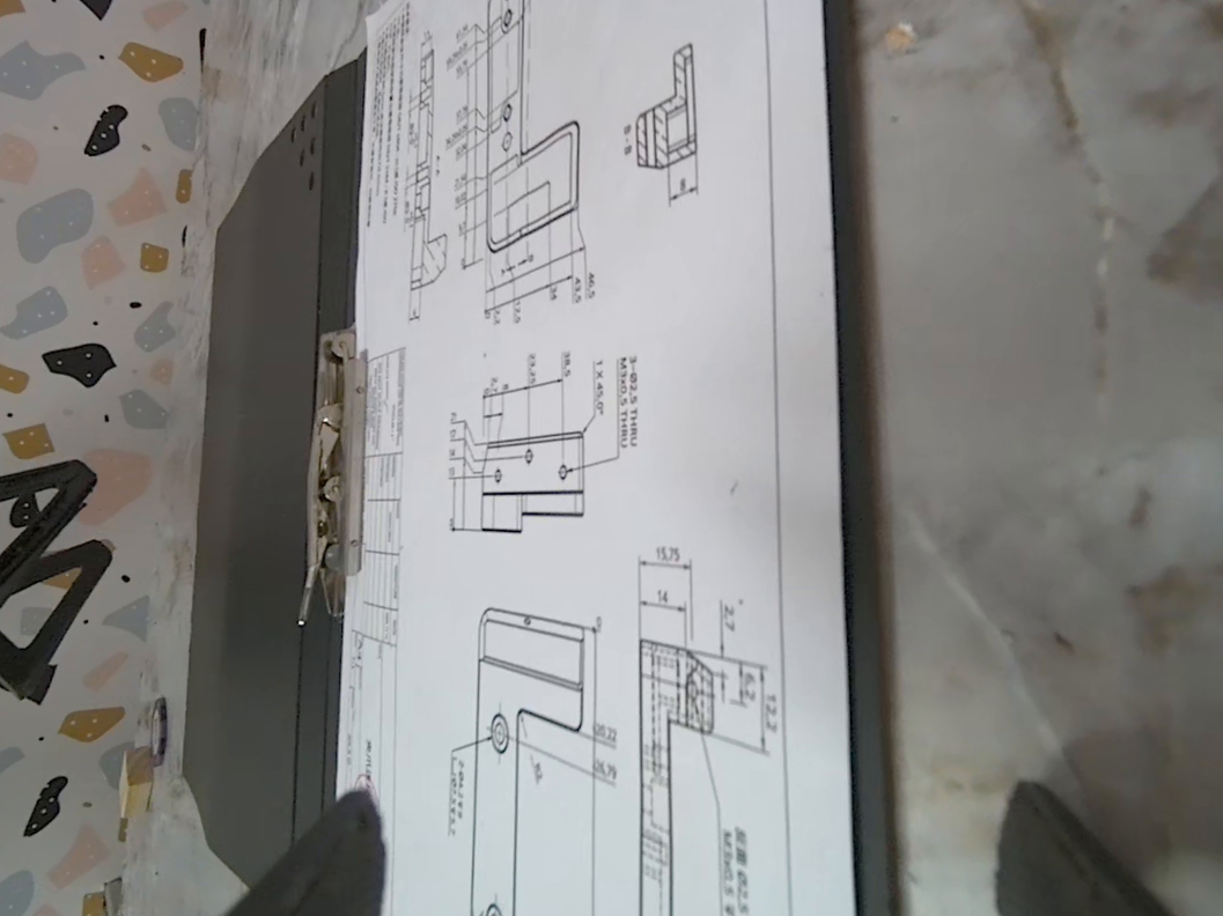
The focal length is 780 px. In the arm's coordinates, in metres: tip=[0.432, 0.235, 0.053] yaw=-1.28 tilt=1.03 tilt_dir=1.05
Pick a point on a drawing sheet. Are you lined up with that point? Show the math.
Drawing sheet: pixel (597, 619)
Where the gripper would land if lowered vertically: (837, 780)
Offset right in the picture ≈ -0.061 m
Offset up in the picture ≈ 0.018 m
Picture right, in the arm's axes = (cos(yaw), sin(yaw)) = (cos(-1.28), sin(-1.28)) = (0.287, -0.958)
Picture up, in the arm's axes = (-sin(yaw), cos(yaw)) = (0.958, 0.287)
Move = offset right × picture right + offset up × picture up = -0.061 × (0.287, -0.958) + 0.018 × (0.958, 0.287) = (0.000, 0.064) m
Goal = tip + move = (0.432, 0.235) + (0.000, 0.064) = (0.432, 0.299) m
Distance to move = √(0.000² + 0.064²) = 0.064 m
Lined up (within 0.02 m)? 0.064 ≥ 0.02, so no
